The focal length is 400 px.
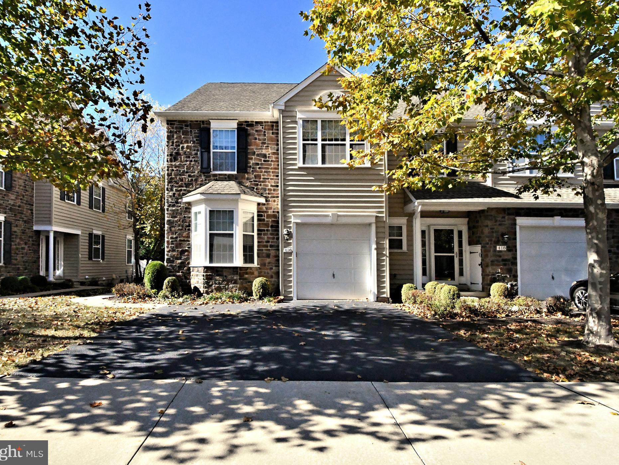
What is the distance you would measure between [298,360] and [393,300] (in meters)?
7.59

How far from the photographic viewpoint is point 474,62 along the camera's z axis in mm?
6132

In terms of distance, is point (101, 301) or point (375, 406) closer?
point (375, 406)

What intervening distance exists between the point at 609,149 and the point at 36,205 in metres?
20.9

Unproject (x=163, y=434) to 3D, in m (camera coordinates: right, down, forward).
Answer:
(-1.42, 1.95, 3.93)

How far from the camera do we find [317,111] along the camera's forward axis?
1313 cm

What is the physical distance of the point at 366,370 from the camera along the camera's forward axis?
608 centimetres

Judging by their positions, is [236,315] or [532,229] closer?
[236,315]

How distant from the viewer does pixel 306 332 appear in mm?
8408

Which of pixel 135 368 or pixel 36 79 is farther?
pixel 36 79

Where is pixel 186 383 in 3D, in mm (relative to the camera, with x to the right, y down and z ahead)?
(-1620, 1995, 5363)

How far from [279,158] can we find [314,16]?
5.43m

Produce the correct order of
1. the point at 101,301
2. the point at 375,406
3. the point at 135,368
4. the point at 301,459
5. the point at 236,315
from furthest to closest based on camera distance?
the point at 101,301 > the point at 236,315 > the point at 135,368 > the point at 375,406 > the point at 301,459

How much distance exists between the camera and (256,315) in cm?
1027

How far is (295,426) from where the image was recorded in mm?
4162

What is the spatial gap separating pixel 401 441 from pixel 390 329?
16.2 feet

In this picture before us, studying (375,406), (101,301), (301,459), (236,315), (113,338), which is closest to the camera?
(301,459)

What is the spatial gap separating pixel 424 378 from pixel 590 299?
409 centimetres

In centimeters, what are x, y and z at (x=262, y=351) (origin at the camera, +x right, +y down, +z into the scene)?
(-80, 202, 693)

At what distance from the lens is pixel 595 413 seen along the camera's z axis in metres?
4.56

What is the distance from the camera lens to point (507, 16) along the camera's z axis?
7994 mm

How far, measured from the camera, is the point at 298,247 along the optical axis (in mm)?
13177

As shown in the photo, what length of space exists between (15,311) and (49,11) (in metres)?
7.21
